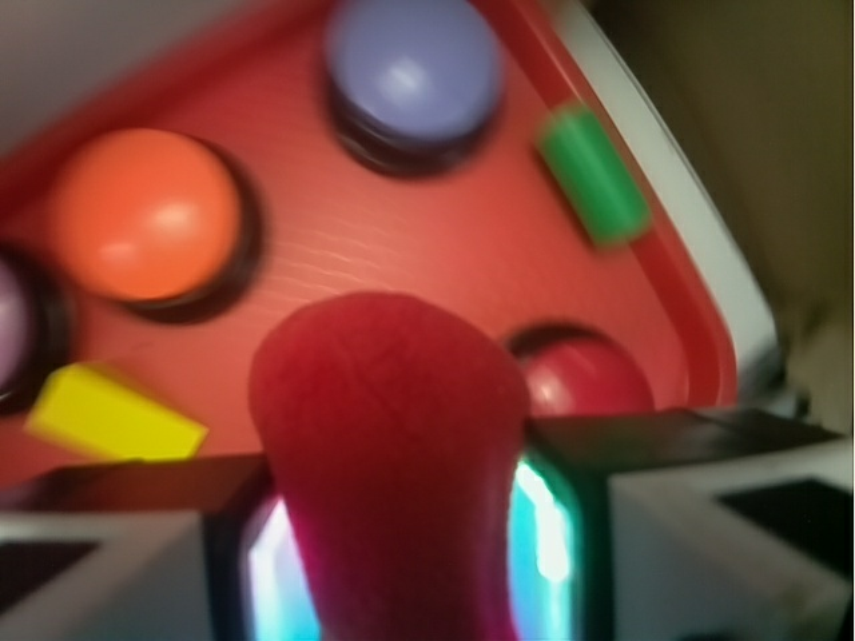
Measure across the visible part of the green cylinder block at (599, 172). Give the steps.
Actual span ≈ 3.2 cm
Edges: (563, 194), (622, 159)
Span in the image = √((622 - 563)² + (194 - 159)²) = 69 px
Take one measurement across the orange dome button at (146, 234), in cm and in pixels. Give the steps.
Actual span ≈ 7.5 cm
Edges: (146, 128), (146, 306)
Span in the image = 306 - 128 = 178 px
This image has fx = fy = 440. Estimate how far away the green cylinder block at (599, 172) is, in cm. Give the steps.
Depth = focal length · actual span / span in the image = 440 · 3.2 / 69 = 20.4 cm
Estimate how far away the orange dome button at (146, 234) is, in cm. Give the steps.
Depth = focal length · actual span / span in the image = 440 · 7.5 / 178 = 18.5 cm
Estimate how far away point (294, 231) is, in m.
0.212
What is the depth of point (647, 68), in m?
0.232
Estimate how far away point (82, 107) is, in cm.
19.9
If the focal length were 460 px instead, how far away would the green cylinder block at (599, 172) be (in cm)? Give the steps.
Depth = focal length · actual span / span in the image = 460 · 3.2 / 69 = 21.3 cm
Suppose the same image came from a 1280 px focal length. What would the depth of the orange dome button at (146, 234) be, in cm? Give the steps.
Depth = focal length · actual span / span in the image = 1280 · 7.5 / 178 = 53.9 cm
